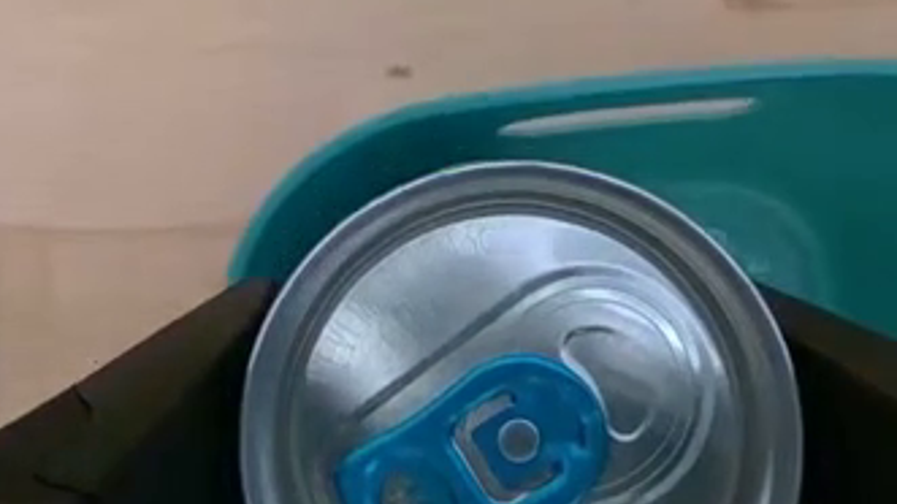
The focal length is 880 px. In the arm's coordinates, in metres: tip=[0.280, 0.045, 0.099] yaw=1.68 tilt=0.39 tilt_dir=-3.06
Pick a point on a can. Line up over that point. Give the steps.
Can: pixel (518, 405)
Spot straight below the gripper: (489, 317)
Gap right in the picture ≈ 0.000 m
Gap up in the picture ≈ -0.005 m
Picture right, in the arm's axes = (cos(yaw), sin(yaw)) = (cos(1.68), sin(1.68)) = (-0.109, 0.994)
Picture up, in the arm's axes = (-sin(yaw), cos(yaw)) = (-0.994, -0.109)
Move = gap right · picture right + gap up · picture up = 0.000 · (-0.109, 0.994) + (-0.005) · (-0.994, -0.109) = (0.005, 0.001) m
Goal = tip + move = (0.280, 0.045) + (0.005, 0.001) = (0.285, 0.046) m
Distance to move = √(0.005² + 0.001²) = 0.005 m
Lined up before moving (within 0.02 m)? 0.005 < 0.02, so yes
